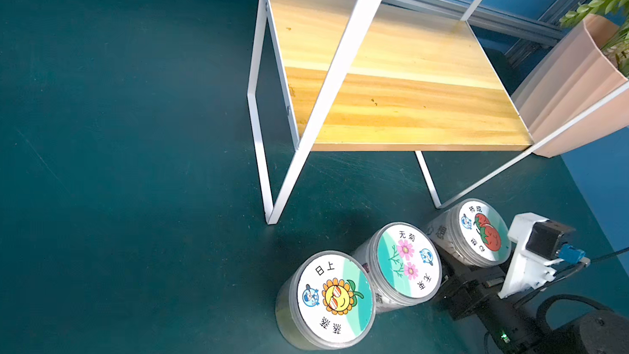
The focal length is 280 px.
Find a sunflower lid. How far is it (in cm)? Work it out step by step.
Position in the image: (336, 307)
Endpoints: (299, 310), (369, 286)
Span in the image = √((369 - 299)² + (310 - 286)²) = 74 px
Physical span ≈ 7.1 cm
Distance from the camera = focal length × physical span / span in the image = 280 × 7.1 / 74 = 26.9 cm
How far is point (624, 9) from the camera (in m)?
0.517
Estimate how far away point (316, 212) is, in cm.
38.0
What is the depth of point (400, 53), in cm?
31.2
